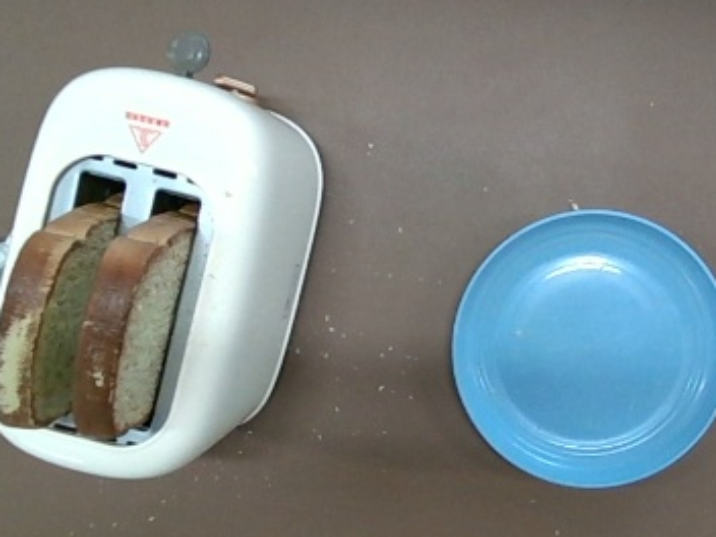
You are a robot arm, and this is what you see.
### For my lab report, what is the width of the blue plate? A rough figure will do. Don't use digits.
twenty centimetres

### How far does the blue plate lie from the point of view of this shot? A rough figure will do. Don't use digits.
fifty-seven centimetres

